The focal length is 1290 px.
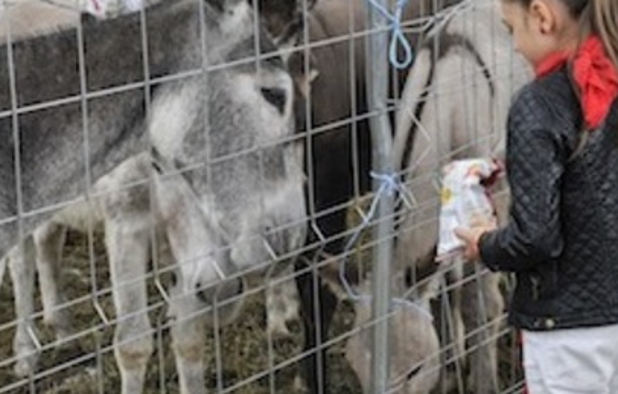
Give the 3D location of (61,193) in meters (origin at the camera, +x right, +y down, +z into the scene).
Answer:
(-0.70, -0.01, 3.67)

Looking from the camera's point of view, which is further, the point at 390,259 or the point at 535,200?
the point at 390,259

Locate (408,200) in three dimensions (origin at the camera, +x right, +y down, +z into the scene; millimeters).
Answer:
(295, 9, 3825)

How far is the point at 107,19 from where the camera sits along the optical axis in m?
3.80

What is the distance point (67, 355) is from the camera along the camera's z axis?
17.9ft

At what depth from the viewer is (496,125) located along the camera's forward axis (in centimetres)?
442

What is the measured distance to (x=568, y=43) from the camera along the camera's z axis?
118 inches

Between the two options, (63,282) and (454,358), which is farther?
(63,282)

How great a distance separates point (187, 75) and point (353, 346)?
3.31ft

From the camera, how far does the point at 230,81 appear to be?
401 cm

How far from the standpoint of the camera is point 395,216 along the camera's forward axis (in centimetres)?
377

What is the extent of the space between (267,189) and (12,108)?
41.9 inches

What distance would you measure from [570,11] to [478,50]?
4.64ft

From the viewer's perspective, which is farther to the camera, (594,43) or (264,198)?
(264,198)

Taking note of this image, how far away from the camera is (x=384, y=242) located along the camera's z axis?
3.68 meters

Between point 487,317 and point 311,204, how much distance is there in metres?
1.00

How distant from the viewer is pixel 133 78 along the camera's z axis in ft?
12.4

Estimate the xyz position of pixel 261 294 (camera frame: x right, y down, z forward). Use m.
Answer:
(-0.22, 0.44, 5.90)

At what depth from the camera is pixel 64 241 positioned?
20.0 feet

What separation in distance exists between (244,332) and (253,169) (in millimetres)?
1865

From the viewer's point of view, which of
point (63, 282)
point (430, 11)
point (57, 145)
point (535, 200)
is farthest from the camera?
point (63, 282)

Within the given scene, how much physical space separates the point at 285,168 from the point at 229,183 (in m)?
0.22

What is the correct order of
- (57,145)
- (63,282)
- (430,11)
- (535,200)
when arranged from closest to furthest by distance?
(535,200)
(57,145)
(430,11)
(63,282)
